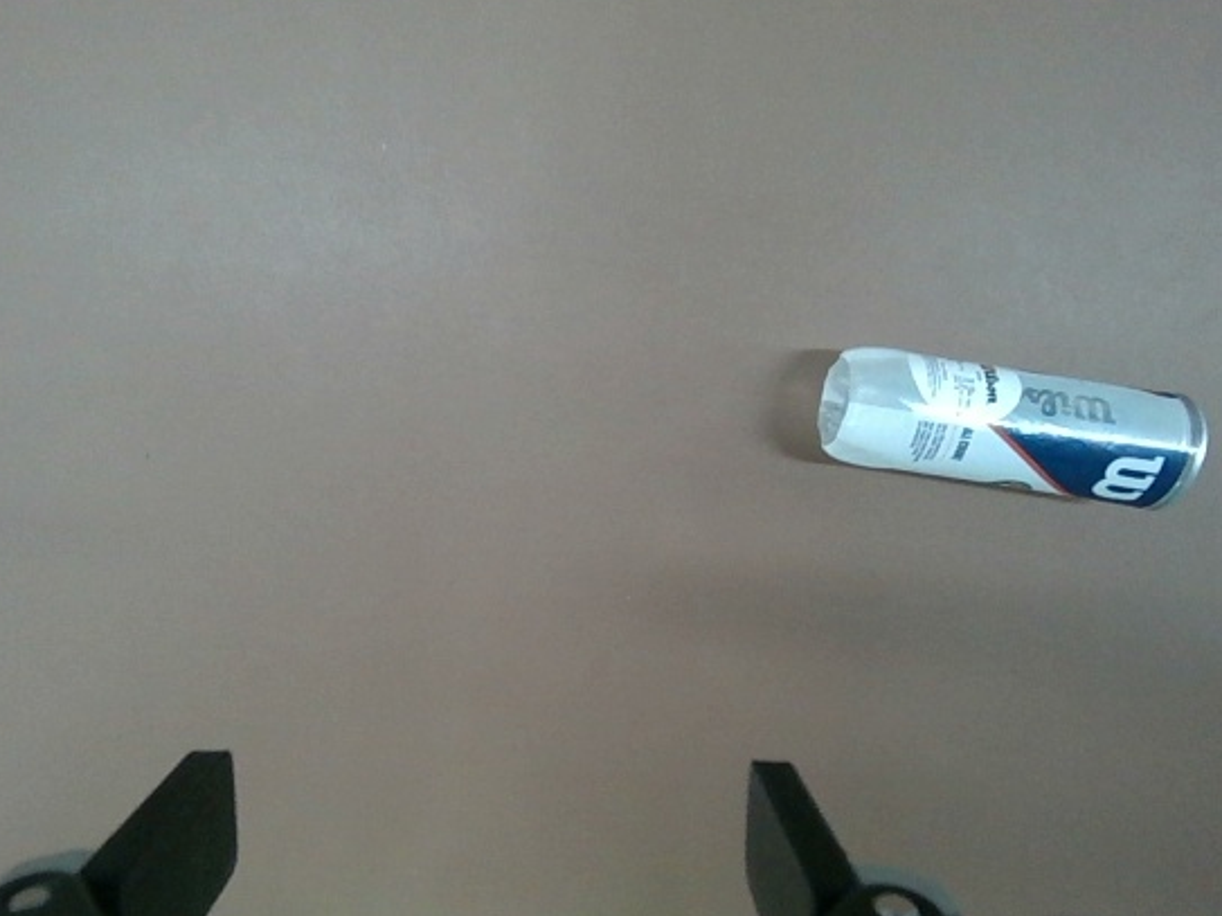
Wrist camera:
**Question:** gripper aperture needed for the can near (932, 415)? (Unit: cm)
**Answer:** My estimate is 6.9 cm.

